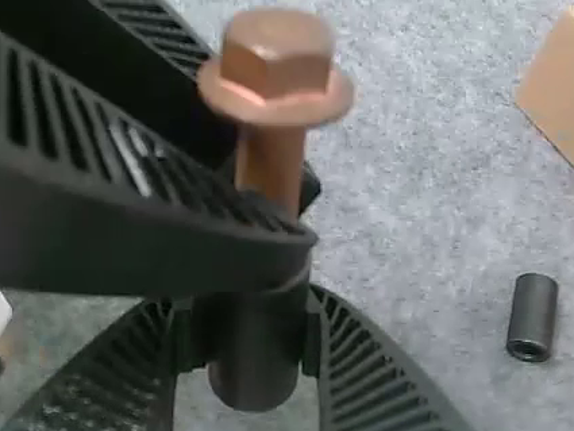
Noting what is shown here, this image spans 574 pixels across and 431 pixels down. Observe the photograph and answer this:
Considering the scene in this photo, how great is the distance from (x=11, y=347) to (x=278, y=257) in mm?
188

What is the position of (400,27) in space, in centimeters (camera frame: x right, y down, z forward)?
(6.9, -11.4, 36.9)

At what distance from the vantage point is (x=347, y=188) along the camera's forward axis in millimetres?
300

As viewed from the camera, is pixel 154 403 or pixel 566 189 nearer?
pixel 154 403

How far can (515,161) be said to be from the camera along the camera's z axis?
0.322 meters

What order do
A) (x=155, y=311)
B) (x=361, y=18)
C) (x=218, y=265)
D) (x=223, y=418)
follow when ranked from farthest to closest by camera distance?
(x=361, y=18) > (x=223, y=418) > (x=155, y=311) > (x=218, y=265)

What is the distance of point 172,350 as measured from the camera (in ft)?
0.359

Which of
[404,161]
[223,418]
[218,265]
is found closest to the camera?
[218,265]

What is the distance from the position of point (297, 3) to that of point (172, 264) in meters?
0.324

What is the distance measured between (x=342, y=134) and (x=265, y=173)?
0.225 meters

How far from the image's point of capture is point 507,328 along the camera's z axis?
10.65 inches

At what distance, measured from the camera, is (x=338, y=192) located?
29.8cm

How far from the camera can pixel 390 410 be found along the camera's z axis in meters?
0.093

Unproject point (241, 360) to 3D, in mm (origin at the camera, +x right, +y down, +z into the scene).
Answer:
(-9, 28, 121)

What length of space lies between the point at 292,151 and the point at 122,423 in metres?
0.047

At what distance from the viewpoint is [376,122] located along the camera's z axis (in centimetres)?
32.5

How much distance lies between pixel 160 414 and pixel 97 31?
0.201 ft

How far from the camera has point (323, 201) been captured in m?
0.294

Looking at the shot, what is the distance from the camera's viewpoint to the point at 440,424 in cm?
8.9

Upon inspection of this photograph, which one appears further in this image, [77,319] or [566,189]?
[566,189]

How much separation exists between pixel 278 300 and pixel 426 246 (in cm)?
18.8

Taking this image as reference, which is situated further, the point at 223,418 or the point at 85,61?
the point at 223,418

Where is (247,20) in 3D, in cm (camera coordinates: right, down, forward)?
(-0.5, -2.6, 8.1)
